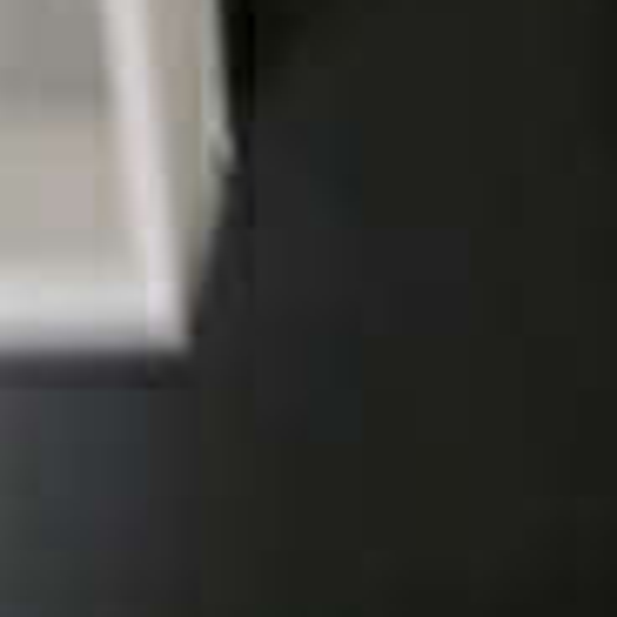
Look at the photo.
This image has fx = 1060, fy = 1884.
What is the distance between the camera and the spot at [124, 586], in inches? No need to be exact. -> 9 inches
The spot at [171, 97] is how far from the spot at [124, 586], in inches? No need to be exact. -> 3 inches
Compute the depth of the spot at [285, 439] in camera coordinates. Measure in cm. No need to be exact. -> 21 centimetres
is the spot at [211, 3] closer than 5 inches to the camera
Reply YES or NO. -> NO
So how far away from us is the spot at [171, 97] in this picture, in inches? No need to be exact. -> 6 inches
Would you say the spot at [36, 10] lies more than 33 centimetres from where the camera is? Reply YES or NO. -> NO
